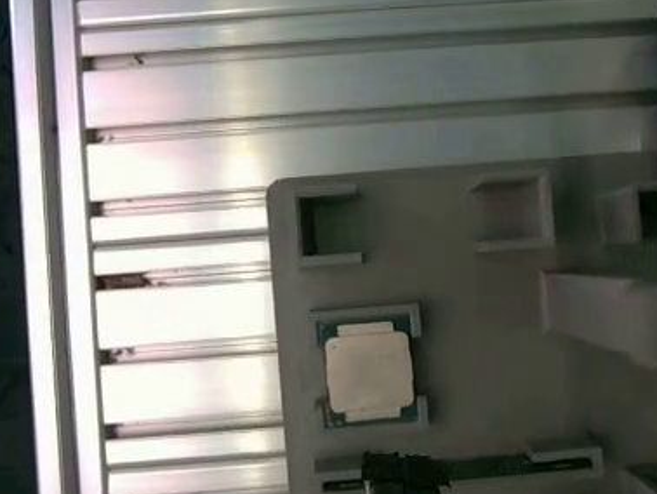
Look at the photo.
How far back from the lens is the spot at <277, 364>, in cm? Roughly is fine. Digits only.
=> 37
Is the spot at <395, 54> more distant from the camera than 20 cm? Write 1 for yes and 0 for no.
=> 1
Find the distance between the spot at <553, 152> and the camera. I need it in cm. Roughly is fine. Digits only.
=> 37
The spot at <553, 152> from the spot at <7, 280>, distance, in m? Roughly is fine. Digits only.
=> 1.09
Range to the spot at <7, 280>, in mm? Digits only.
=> 1211
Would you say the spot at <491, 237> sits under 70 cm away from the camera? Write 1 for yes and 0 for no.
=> 1
